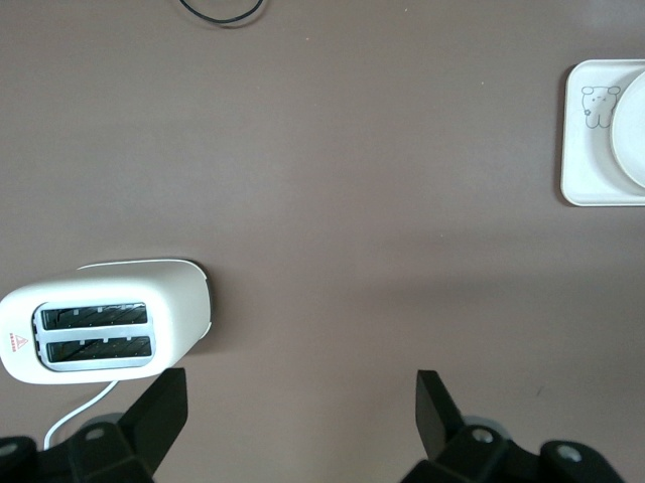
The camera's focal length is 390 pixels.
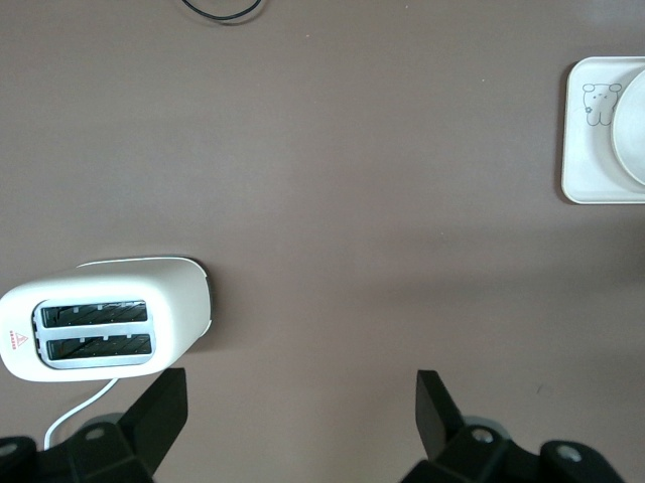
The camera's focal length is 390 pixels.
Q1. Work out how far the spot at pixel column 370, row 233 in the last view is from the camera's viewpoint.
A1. about 24.1 in

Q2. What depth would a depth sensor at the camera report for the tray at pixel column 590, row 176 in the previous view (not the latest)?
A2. about 23.9 in

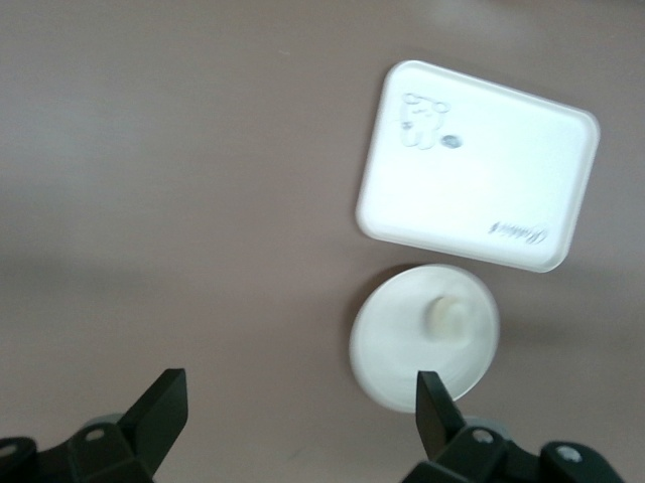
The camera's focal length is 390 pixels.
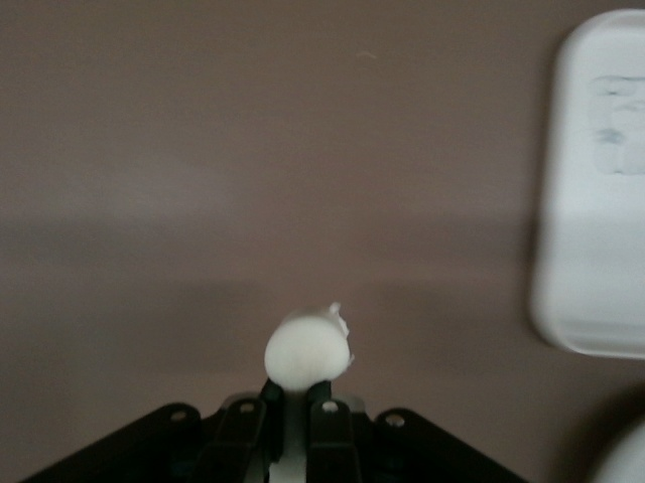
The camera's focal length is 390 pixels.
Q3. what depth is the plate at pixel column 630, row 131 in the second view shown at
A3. about 23.7 in

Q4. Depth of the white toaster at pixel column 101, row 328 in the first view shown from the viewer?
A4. about 18.9 in

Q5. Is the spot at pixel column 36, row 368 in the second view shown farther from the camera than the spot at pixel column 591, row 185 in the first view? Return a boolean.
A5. false

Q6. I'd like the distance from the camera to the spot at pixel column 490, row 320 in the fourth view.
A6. about 10.3 in

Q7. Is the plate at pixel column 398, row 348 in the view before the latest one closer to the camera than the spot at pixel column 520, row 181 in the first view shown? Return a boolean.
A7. true

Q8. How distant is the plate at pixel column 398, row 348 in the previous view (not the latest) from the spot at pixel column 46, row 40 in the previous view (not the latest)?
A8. about 21.1 in

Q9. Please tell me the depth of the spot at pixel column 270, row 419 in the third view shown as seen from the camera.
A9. about 19.9 in

